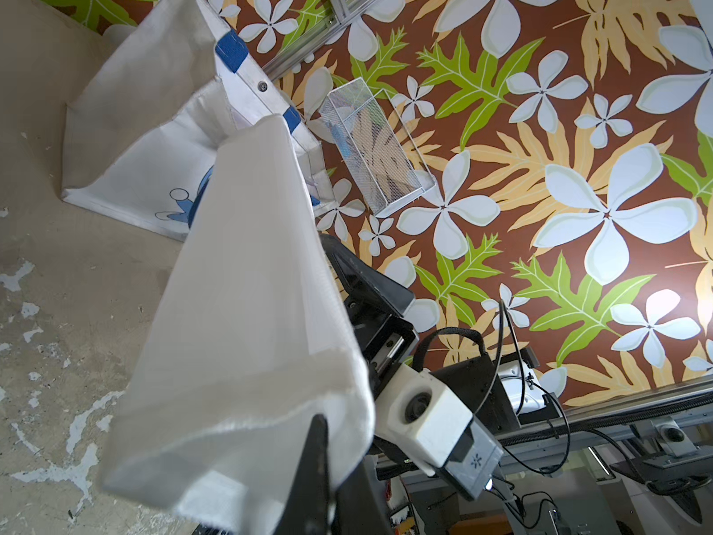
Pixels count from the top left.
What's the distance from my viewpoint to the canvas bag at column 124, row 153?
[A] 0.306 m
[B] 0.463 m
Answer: A
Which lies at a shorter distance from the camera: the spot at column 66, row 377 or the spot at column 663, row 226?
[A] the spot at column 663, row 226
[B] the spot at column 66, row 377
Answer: B
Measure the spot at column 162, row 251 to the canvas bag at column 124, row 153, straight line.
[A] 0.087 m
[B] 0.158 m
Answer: B
